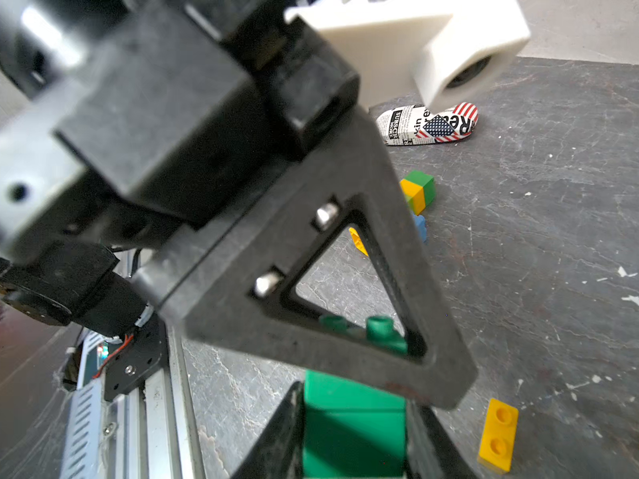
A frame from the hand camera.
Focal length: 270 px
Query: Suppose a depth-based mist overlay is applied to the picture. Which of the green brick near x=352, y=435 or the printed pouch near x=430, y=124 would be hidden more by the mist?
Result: the printed pouch
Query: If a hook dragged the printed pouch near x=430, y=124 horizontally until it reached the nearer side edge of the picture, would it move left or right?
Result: right
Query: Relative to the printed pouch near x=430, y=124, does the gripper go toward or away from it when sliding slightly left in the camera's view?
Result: away from
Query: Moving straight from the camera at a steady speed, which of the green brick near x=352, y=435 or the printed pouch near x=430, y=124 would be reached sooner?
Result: the green brick
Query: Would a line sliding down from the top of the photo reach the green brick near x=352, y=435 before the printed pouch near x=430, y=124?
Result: no
